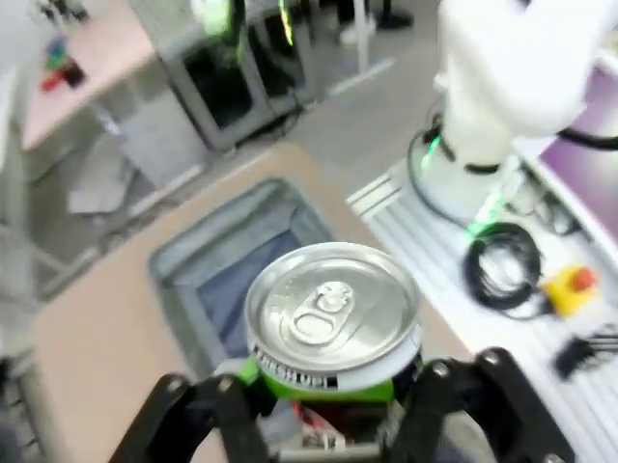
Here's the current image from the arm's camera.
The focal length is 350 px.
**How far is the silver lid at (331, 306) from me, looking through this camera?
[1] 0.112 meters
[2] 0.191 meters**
1

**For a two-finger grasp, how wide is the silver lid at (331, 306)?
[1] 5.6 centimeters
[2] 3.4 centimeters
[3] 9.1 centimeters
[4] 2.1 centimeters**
1

